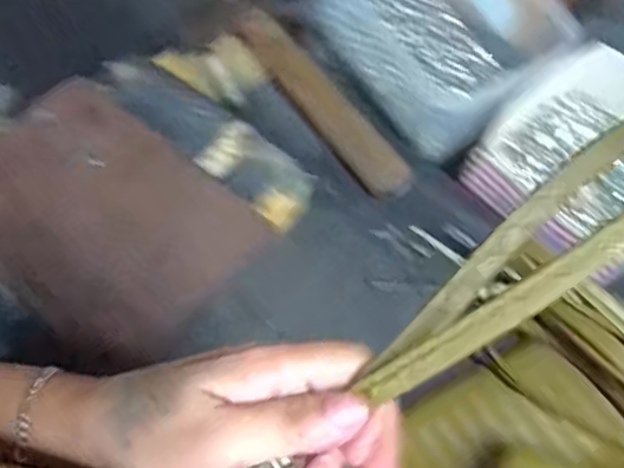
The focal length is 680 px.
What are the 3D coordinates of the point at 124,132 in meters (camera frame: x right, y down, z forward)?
(-0.123, -0.064, 0.446)

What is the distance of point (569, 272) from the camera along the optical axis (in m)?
0.20

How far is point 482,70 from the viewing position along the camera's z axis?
594 millimetres

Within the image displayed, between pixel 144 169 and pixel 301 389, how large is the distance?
0.26 metres

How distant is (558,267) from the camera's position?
0.20 m

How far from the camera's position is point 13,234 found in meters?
0.41

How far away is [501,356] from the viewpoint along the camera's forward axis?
438mm

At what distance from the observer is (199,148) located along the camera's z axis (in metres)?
0.46

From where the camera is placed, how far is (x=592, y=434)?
0.40m

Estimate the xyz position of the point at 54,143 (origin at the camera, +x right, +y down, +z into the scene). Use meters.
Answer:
(-0.162, -0.055, 0.428)

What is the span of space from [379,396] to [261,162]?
26.7 centimetres

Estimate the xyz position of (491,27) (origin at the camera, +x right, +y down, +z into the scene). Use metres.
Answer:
(0.152, -0.174, 0.621)

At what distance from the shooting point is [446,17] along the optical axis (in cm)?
61.4

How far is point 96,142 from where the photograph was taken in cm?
43.6
